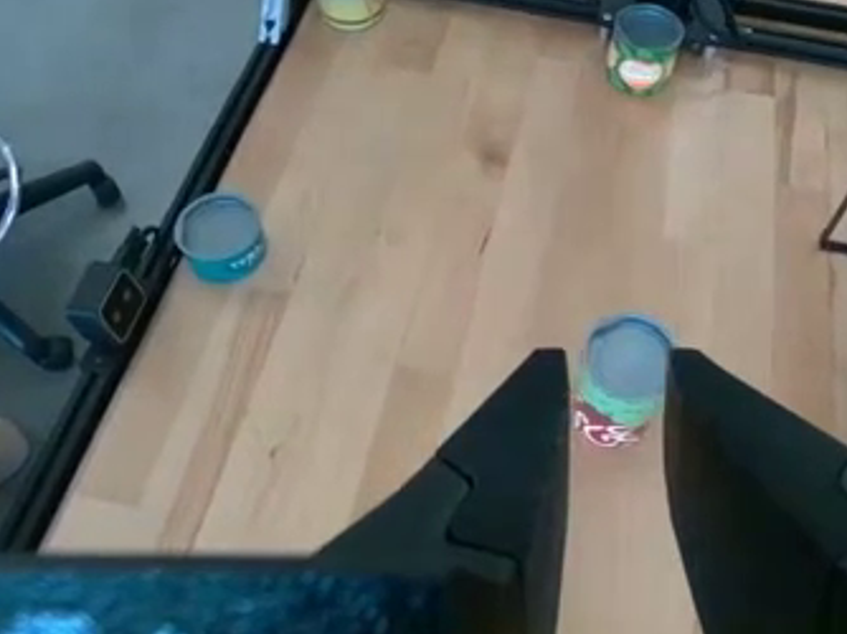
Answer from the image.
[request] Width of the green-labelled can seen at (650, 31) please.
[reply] 6.3 cm.
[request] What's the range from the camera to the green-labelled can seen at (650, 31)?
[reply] 75.5 cm.
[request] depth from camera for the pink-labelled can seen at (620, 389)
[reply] 52.7 cm.
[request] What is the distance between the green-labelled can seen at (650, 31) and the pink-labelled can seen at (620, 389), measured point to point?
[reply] 37.5 cm.
